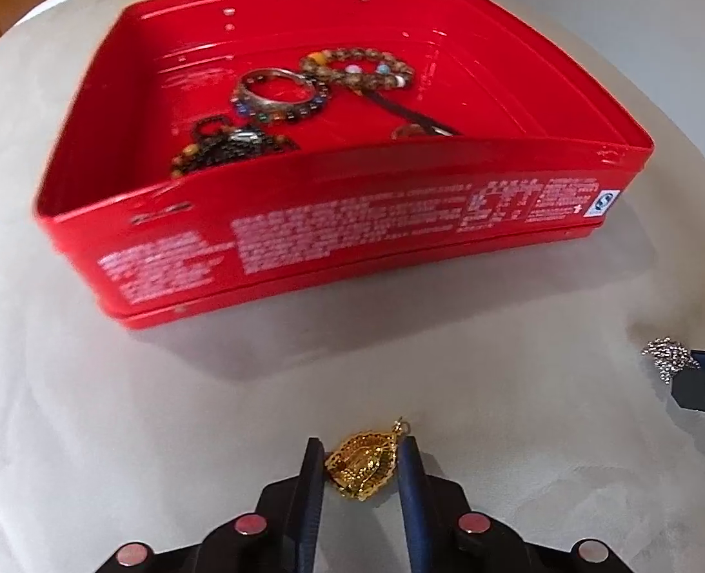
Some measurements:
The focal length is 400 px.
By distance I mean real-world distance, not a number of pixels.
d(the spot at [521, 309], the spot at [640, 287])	88 millimeters.
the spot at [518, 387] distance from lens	140 millimeters.
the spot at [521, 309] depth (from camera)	160 millimeters.
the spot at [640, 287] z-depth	177 millimeters.
